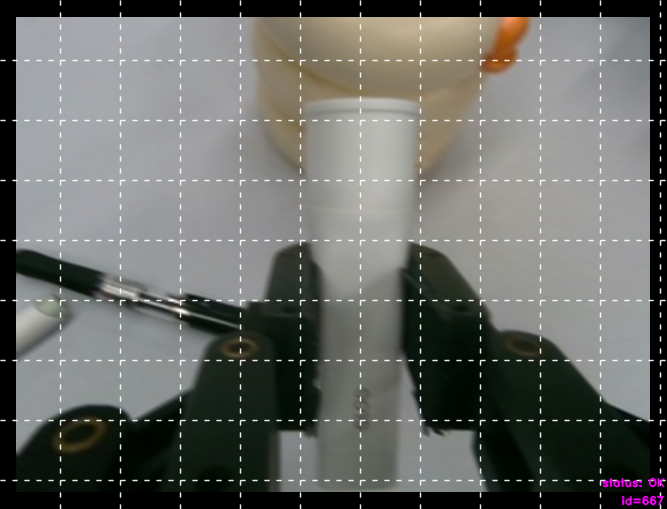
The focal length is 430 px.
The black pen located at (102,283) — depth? 178 millimetres
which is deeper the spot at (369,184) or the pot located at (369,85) the pot located at (369,85)
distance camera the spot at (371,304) 82 millimetres
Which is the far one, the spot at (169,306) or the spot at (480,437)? the spot at (169,306)
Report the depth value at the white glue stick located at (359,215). 80 millimetres
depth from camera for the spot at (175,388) 177 millimetres
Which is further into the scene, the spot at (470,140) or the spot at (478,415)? the spot at (470,140)
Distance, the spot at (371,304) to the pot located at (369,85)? 92 millimetres
